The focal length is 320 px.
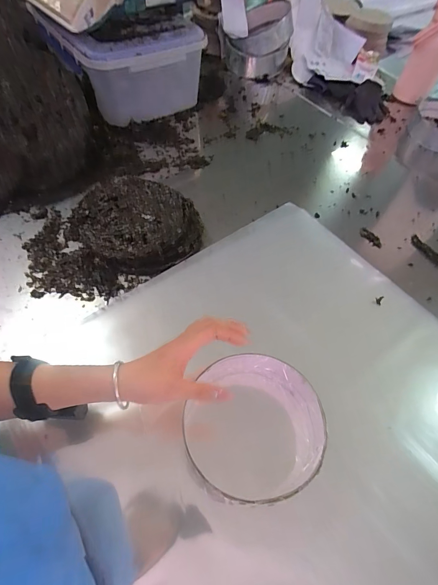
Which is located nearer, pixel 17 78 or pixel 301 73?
pixel 17 78

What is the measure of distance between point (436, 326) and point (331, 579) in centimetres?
41.8

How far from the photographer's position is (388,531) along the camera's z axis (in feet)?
1.142

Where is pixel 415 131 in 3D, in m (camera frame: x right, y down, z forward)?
(0.510, -0.407, 0.886)

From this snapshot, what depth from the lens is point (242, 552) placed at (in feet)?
1.123

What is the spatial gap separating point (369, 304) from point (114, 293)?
433 millimetres

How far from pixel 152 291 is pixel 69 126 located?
401 millimetres

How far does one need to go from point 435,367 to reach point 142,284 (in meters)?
0.485

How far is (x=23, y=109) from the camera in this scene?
61.0 centimetres

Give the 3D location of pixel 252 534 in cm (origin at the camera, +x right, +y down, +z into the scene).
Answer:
(4.1, 30.1, 35.5)

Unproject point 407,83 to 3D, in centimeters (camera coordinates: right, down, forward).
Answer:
(52.8, -57.3, 97.4)

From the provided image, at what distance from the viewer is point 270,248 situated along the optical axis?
596mm

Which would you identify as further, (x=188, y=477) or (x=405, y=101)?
(x=405, y=101)

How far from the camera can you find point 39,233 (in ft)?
1.965

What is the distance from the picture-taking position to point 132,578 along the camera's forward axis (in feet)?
1.062

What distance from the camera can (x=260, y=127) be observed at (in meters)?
0.849

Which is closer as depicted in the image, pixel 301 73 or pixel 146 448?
pixel 146 448

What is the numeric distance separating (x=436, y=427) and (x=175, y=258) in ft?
1.565

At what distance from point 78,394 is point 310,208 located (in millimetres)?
582

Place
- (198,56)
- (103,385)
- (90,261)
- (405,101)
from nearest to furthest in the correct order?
(103,385), (90,261), (198,56), (405,101)

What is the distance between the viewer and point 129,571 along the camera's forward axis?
12.97 inches

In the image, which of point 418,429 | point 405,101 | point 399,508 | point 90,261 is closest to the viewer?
point 399,508

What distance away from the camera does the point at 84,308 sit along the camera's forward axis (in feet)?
1.674
